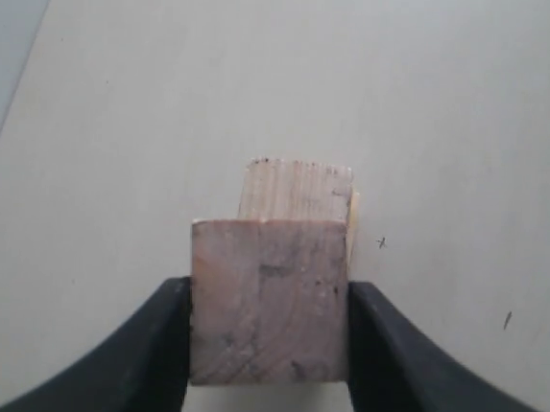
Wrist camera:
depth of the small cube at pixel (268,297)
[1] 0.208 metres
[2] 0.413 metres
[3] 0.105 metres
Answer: 3
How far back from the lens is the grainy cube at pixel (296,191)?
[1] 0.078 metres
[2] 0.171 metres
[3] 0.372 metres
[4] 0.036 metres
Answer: 2
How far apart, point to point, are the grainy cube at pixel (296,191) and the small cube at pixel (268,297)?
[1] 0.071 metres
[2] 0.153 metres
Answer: 1
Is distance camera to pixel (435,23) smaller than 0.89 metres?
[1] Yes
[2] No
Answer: 1
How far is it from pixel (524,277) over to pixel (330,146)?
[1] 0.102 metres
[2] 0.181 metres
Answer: 2
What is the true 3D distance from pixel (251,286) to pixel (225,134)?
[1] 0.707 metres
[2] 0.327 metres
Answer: 2
